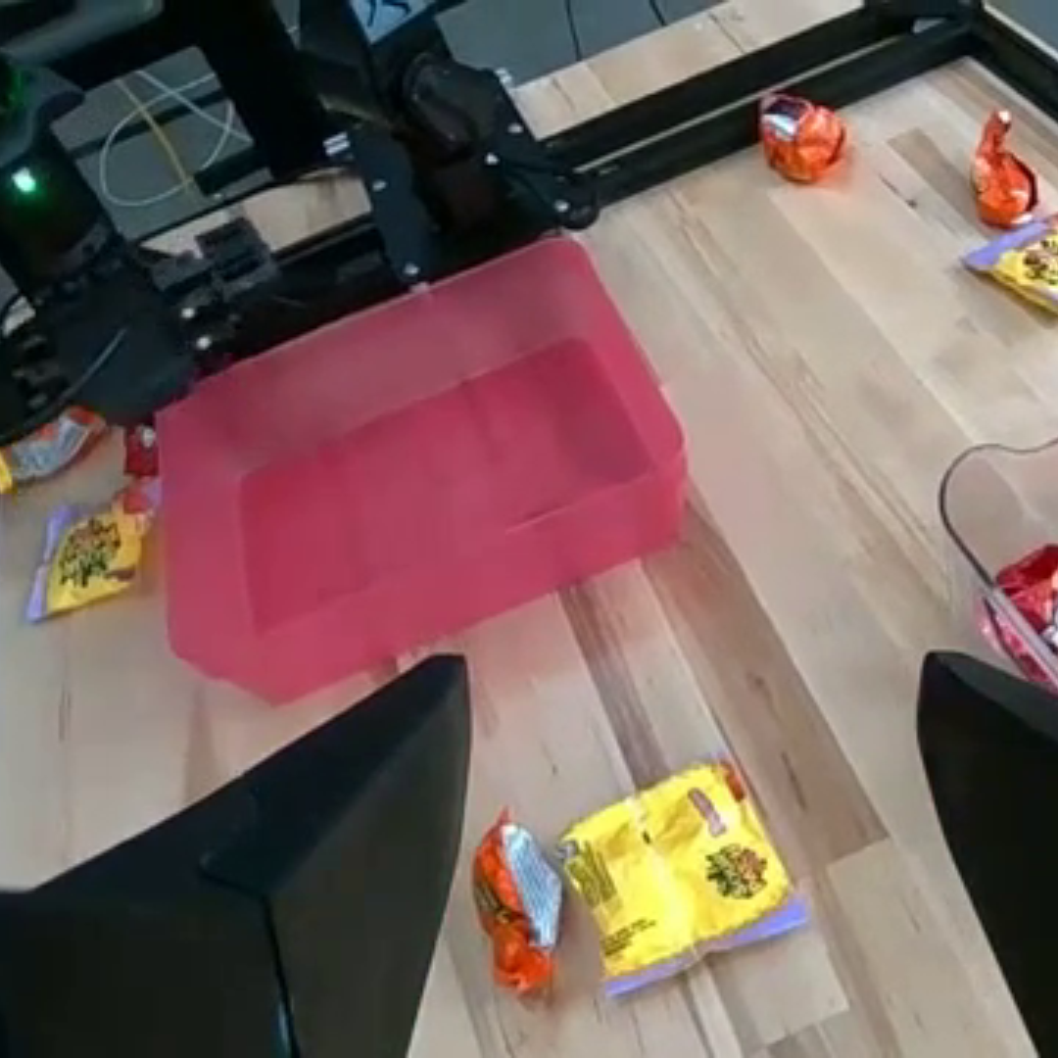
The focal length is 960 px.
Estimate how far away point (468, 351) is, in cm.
56.8
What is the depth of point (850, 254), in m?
0.575
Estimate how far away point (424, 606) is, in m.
0.454
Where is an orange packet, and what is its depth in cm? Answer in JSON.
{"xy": [515, 903], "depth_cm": 37.5}
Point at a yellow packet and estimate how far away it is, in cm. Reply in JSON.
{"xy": [686, 865], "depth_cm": 38.2}
